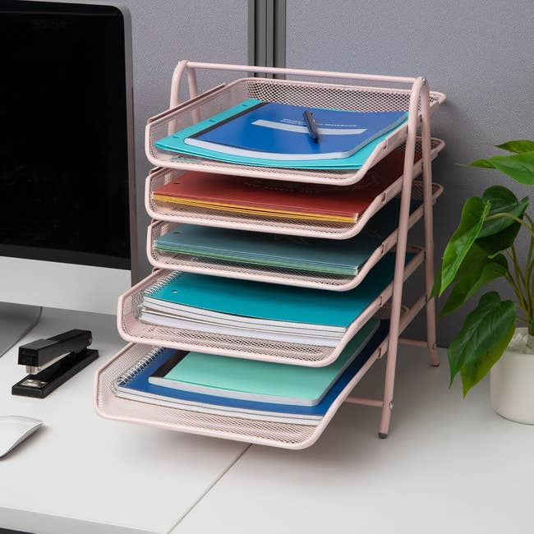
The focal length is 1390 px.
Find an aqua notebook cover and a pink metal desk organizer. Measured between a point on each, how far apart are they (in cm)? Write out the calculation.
Aqua notebook cover: at (274, 297), depth ≈ 155.8 cm
Pink metal desk organizer: at (278, 350), depth ≈ 150.4 cm
Difference in the image plane ≈ 5.6 cm
Depth difference = 155.8 - 150.4 = 5.4 cm
Distance = √(difference in the image plane² + depth difference²) = √(5.6² + 5.4²) = 7.8 cm
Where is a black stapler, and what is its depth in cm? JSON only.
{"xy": [53, 361], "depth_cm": 174.2}
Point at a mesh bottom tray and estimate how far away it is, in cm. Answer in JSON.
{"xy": [210, 420], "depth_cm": 151.7}
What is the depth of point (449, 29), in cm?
172.9
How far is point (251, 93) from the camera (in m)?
1.787
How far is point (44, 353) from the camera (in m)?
1.687
